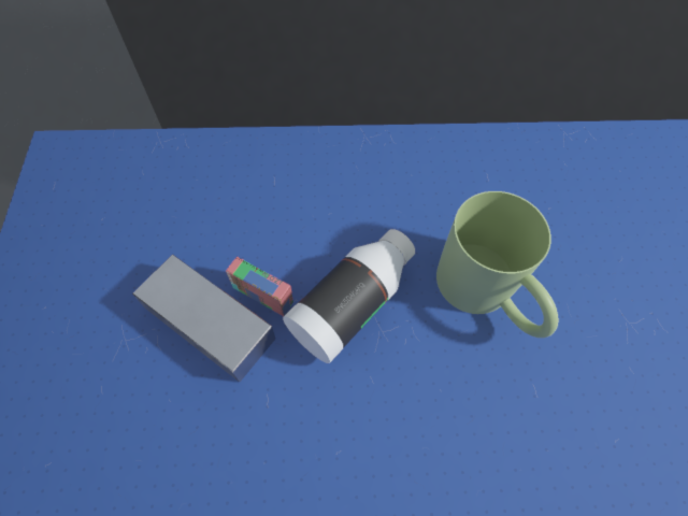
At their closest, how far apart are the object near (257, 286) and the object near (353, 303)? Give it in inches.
0.4
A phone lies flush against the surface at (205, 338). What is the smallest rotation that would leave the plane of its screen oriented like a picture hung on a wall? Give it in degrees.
90
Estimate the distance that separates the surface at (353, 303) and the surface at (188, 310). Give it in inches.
5.1
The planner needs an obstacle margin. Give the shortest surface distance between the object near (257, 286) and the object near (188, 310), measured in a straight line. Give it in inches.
0.5
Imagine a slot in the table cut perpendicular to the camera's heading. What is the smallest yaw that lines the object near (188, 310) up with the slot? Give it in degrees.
36
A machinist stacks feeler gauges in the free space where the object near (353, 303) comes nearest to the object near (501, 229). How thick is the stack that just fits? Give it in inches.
0.9
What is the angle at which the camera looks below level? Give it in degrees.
62
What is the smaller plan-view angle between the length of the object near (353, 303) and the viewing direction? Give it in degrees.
40
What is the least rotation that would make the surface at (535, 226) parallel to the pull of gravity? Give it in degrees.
0
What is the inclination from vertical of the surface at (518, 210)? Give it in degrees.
0
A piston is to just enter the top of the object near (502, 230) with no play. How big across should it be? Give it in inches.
2.7
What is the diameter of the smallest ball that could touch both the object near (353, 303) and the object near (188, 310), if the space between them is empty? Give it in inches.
0.4
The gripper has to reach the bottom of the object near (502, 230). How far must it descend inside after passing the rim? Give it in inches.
3.1
